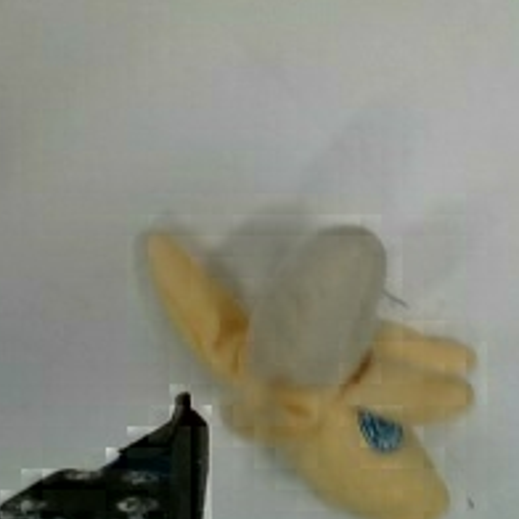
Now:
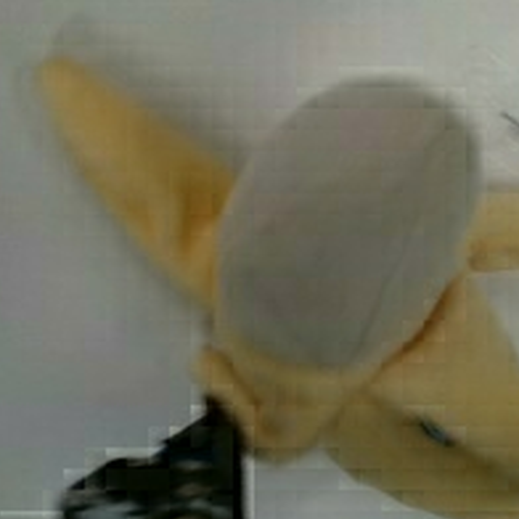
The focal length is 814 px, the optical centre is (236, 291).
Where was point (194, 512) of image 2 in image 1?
on the gripper
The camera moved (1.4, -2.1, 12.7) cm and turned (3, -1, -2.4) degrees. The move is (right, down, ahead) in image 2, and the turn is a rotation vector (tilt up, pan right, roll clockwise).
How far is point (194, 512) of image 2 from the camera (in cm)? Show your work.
Match in image 1: it moves with the camera, so can't triangulate
Depth by eye ≈ 11.1 cm
